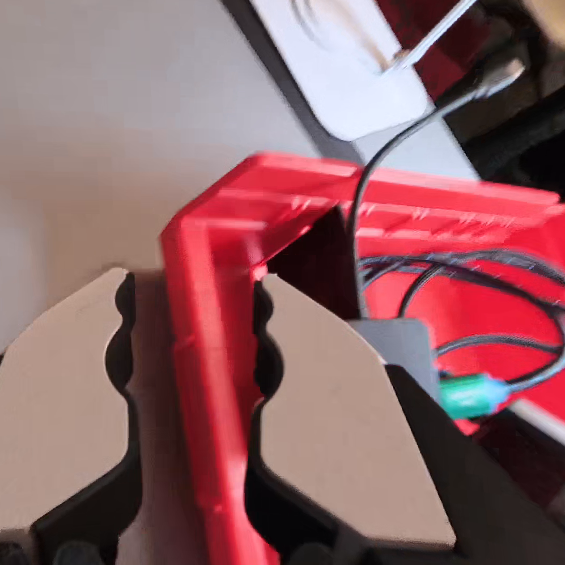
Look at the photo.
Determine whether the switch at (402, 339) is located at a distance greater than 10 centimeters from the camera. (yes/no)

Yes.

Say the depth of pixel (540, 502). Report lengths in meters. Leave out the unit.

0.228

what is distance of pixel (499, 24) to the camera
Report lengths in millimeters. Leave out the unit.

2638

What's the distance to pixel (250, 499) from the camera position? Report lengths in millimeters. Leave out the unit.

76

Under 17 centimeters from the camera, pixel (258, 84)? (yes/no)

No.

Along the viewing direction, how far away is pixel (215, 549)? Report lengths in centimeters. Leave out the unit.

19.7

